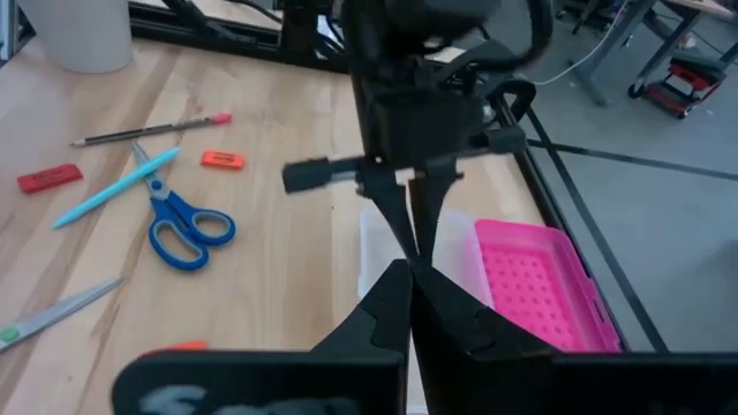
Operator: If the camera were rotated 180 degrees about its viewing axis, would the red eraser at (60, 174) appear to the left of the gripper?
(A) no
(B) yes
Robot: A
Operator: Moving the red eraser away from the photo's centre by pulling: which side is the puller on, left or right?
(A) left
(B) right
Robot: A
